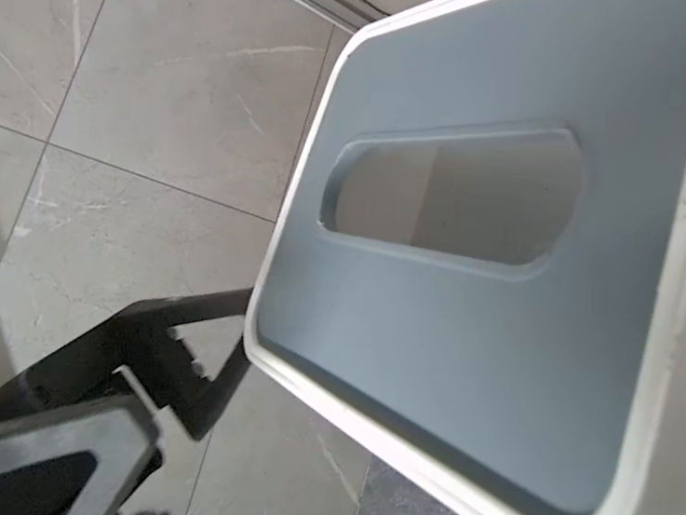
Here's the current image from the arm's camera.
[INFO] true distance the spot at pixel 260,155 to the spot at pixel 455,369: 27.6 inches
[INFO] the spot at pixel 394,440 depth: 5.9 inches
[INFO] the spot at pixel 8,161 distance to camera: 27.9 inches
